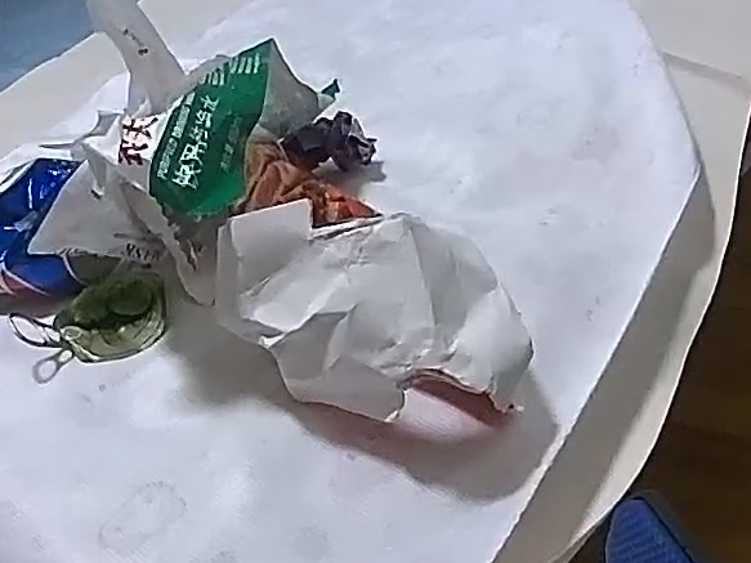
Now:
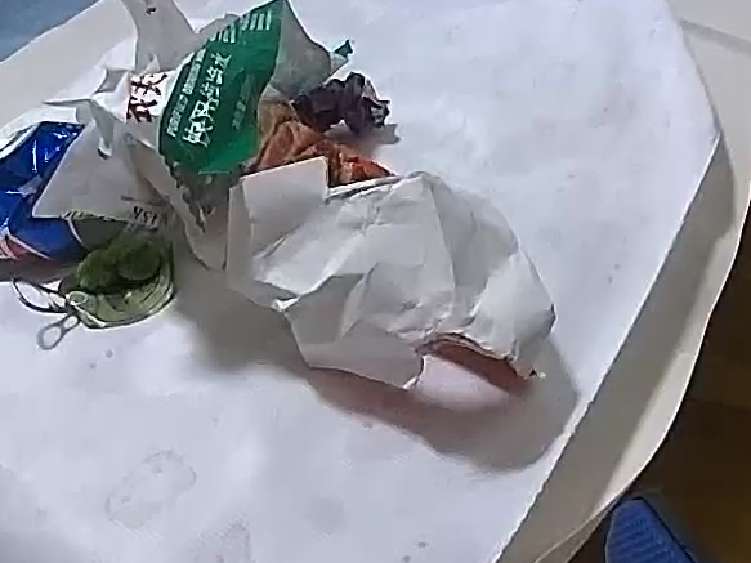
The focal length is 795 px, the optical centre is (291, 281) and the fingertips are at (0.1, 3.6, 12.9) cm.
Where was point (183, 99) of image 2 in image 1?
[172, 143]
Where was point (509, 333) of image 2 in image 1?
[488, 368]
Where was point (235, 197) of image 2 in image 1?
[223, 237]
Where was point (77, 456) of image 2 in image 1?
[73, 487]
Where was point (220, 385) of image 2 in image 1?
[210, 418]
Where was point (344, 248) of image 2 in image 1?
[328, 286]
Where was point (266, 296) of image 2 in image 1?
[252, 333]
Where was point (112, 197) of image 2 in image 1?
[105, 235]
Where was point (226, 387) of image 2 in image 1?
[215, 420]
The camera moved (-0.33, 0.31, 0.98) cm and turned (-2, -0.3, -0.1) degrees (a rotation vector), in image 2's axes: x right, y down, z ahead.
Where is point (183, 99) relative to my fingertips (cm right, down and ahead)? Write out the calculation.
Same point in image 1: (172, 143)
Lens distortion: too large to triangulate
Estimated depth ~ 26.8 cm
Right of the camera ~ -3.7 cm
Down from the camera ~ -6.3 cm
Offset = (right, down, depth) - fingertips = (-3.7, -6.3, 26.8) - (0.1, 3.6, 12.9) = (-3.8, -9.9, 13.9) cm
Between the fingers? no
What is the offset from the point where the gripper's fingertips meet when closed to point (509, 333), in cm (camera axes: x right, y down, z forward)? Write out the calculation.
Same point in image 1: (488, 368)
Lens distortion: too large to triangulate
Estimated depth ~ 23.2 cm
Right of the camera ~ 6.6 cm
Down from the camera ~ 1.5 cm
Offset = (right, down, depth) - fingertips = (6.6, 1.5, 23.2) - (0.1, 3.6, 12.9) = (6.5, -2.1, 10.3) cm
Between the fingers? no
